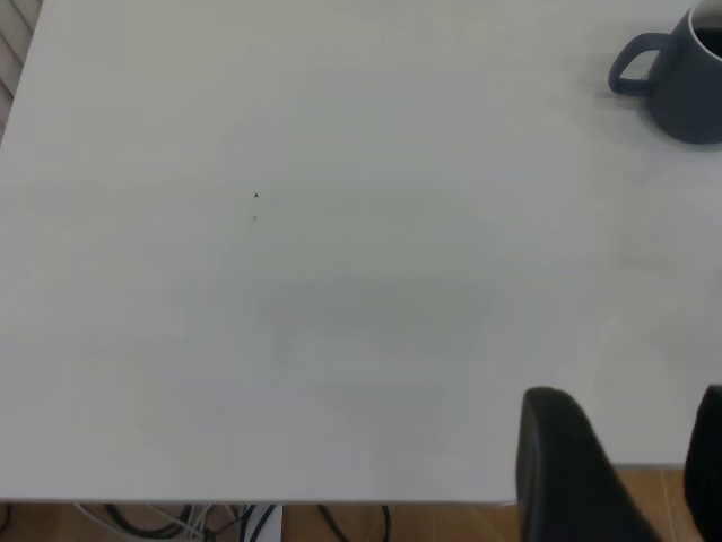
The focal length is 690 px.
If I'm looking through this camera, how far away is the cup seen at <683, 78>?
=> The depth is 20.1 in.
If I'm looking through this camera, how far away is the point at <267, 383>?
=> The depth is 18.8 in.
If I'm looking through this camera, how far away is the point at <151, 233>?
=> The depth is 20.9 in.
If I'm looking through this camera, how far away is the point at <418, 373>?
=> The depth is 18.7 in.
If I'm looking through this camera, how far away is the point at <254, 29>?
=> The depth is 24.2 in.
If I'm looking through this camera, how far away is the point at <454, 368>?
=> The depth is 18.8 in.
